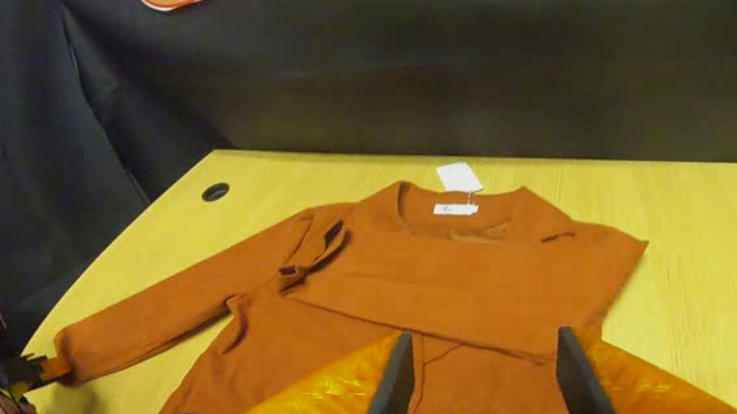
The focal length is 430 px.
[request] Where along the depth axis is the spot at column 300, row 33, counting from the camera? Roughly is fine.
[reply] roughly 52 cm
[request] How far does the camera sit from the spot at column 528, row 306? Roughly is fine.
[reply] roughly 36 cm
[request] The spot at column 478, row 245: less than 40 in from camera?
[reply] yes
